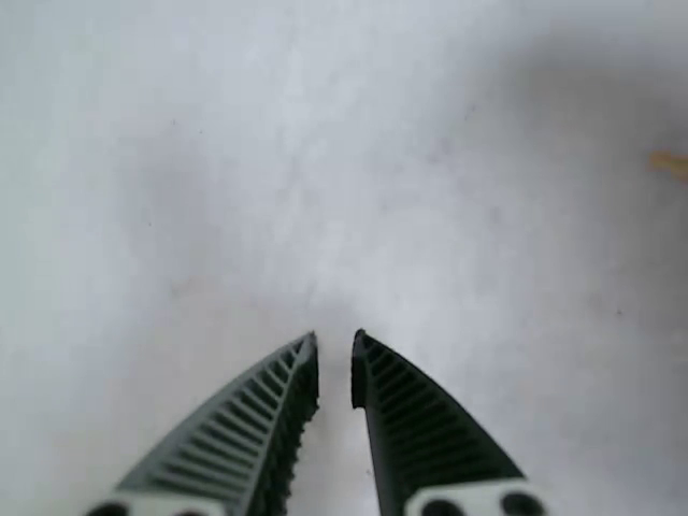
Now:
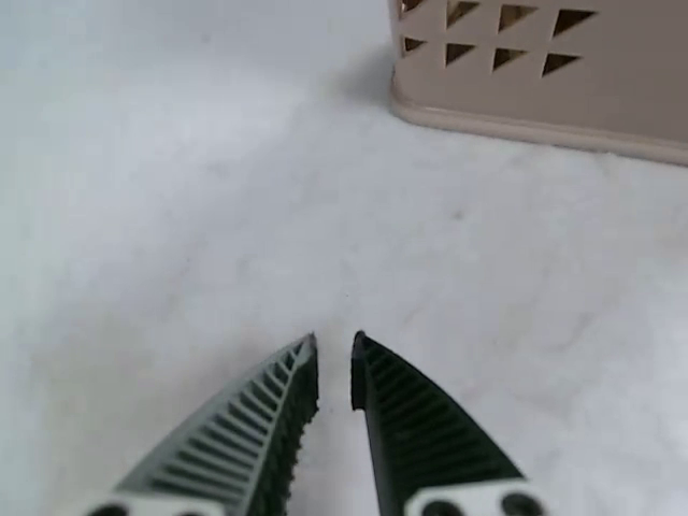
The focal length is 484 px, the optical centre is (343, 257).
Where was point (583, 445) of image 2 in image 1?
out of view
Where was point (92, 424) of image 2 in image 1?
[330, 243]
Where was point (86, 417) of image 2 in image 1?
[324, 235]
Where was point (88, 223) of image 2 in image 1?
[345, 28]
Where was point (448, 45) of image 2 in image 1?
out of view
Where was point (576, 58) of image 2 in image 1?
out of view
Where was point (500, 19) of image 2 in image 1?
out of view
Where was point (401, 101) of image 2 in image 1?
out of view
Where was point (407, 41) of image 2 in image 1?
out of view
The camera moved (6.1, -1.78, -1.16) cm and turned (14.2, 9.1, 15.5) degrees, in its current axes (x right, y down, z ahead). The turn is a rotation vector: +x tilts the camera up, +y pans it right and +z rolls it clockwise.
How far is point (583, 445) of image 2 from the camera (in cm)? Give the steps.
Match in image 1: out of view, so can't triangulate
Depth by eye ≈ 13.8 cm
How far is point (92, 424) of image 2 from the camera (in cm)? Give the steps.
Match in image 1: (330, 243)
Lens distortion: small
Corrected for the turn = (330, 243) rotated by (-14.2, -9.1, -15.5) degrees = (265, 379)
Disparity in x = 265 - 92 = 173 px
Pixels from centre = 265 - 343 = -78 px
Depth = (focal length * move right - pixels from centre * move ahead) / disparity = (484 * 6.1 - (-78) * (-1.16)) / 173 = (2952.4 - 90.48) / 173 = 2861.92 / 173 = 16.5 cm
